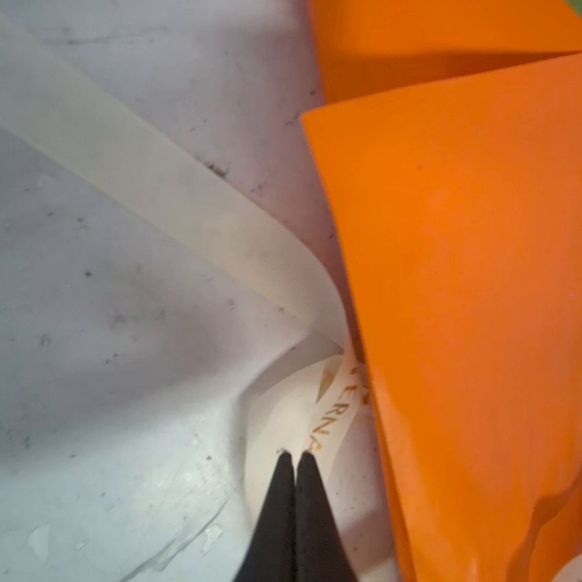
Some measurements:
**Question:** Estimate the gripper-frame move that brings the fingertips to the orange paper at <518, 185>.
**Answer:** right 7.9 cm; up 6.6 cm; forward 5.6 cm

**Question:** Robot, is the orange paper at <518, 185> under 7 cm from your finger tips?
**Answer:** no

